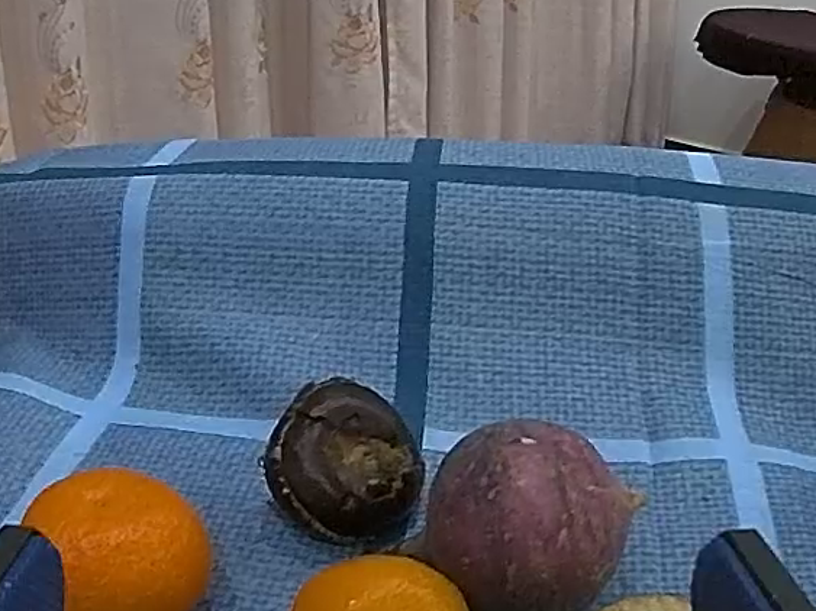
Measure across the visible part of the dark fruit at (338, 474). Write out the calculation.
Real size ≈ 4.1 cm
Edges: (302, 529), (387, 403)
Size in the image = √((387 - 302)² + (529 - 403)²) = 152 px
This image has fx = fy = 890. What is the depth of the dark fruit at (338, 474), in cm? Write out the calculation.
Distance from the camera = focal length · real size / size in the image = 890 · 4.1 / 152 = 24.0 cm
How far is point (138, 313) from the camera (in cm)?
31.6
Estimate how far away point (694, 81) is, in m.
2.451
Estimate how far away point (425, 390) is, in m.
0.289
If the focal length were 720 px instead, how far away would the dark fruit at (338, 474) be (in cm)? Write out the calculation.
Distance from the camera = focal length · real size / size in the image = 720 · 4.1 / 152 = 19.4 cm
